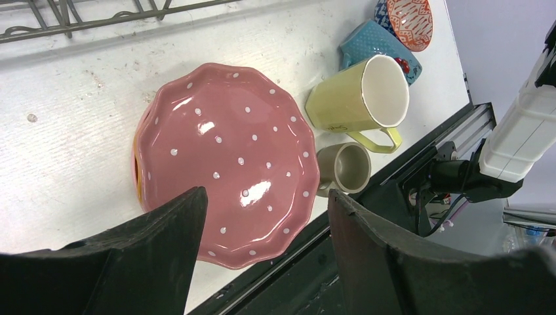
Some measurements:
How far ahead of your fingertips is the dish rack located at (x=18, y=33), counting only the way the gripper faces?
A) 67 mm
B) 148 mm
B)
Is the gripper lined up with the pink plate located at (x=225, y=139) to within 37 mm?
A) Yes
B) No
B)
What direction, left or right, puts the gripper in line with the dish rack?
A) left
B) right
A)
